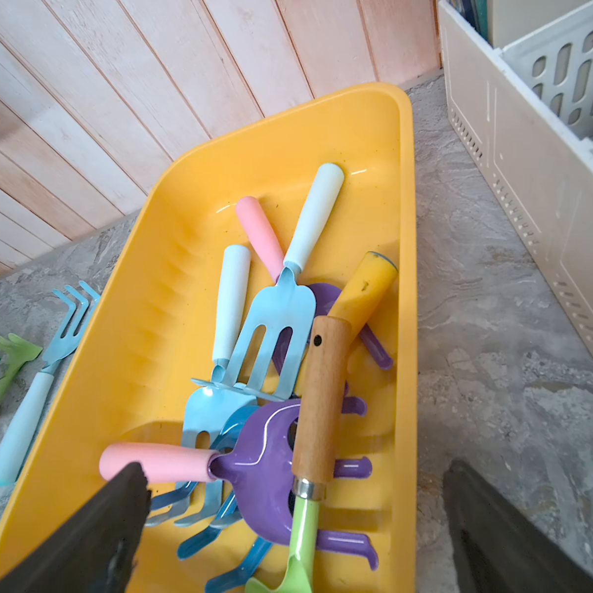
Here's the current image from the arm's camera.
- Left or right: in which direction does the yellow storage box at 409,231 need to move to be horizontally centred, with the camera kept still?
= left
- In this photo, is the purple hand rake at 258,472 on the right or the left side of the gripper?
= left
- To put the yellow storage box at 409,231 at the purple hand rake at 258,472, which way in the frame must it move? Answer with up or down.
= down
